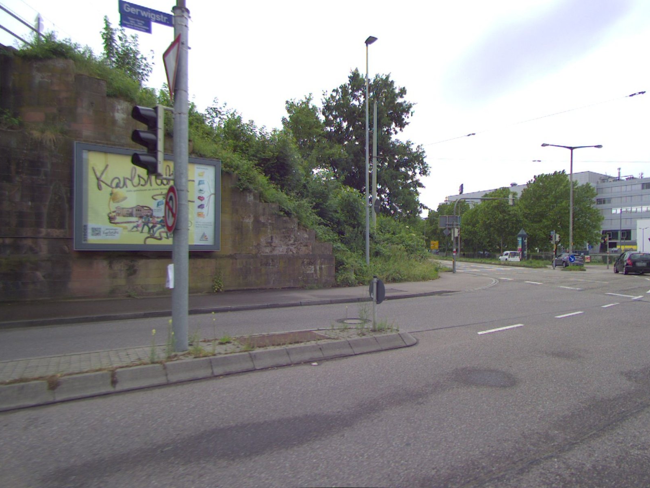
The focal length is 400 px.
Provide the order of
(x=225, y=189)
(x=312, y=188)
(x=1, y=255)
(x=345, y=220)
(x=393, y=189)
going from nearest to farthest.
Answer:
(x=1, y=255), (x=225, y=189), (x=312, y=188), (x=345, y=220), (x=393, y=189)

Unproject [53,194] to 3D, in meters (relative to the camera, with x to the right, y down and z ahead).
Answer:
(-7.25, -1.26, 11.11)

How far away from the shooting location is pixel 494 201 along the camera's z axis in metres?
69.8

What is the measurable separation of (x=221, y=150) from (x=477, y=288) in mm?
10650

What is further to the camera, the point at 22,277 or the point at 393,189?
the point at 393,189

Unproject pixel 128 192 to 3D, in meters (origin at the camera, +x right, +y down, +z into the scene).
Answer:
(-5.62, -1.42, 11.79)

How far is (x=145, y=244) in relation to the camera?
469 inches

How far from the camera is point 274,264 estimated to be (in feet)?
46.8

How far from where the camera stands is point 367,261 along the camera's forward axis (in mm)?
17432

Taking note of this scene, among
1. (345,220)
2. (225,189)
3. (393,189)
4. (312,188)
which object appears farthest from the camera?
(393,189)

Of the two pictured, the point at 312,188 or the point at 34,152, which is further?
the point at 312,188

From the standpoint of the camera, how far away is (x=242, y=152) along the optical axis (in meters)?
17.3

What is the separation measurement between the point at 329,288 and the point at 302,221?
2833mm

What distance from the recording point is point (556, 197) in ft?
220

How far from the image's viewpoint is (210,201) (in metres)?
12.9

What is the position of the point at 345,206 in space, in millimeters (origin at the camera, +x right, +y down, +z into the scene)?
(1004, -1759, 19675)

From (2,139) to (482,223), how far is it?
73.0 metres

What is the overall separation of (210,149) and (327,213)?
6987mm

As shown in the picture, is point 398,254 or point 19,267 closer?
point 19,267

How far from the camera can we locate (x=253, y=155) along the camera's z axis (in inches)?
660

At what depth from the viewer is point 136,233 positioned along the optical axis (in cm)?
1191

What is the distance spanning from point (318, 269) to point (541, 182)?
6757 centimetres

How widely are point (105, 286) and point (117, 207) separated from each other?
216 cm
